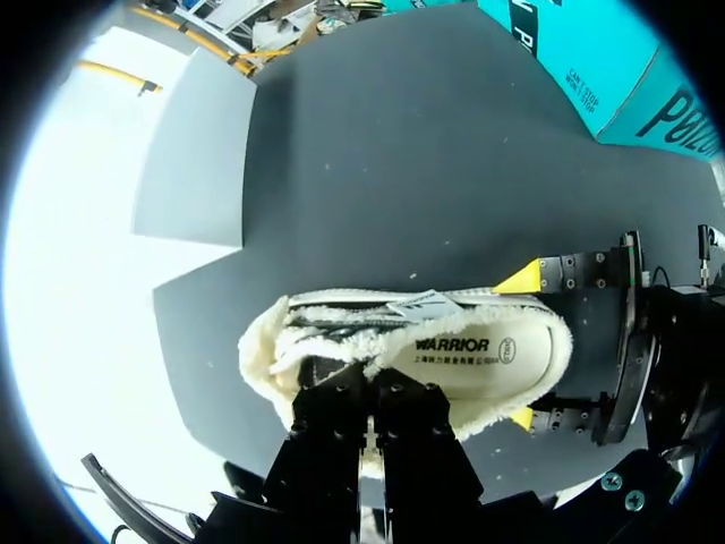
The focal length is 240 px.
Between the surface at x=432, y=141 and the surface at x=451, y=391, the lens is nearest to the surface at x=451, y=391.
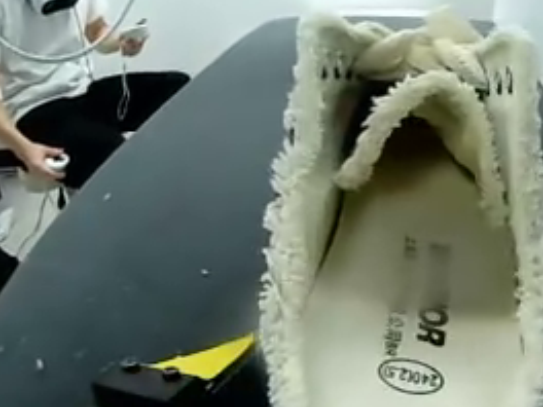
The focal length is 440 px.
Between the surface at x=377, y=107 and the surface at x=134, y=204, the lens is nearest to the surface at x=377, y=107.
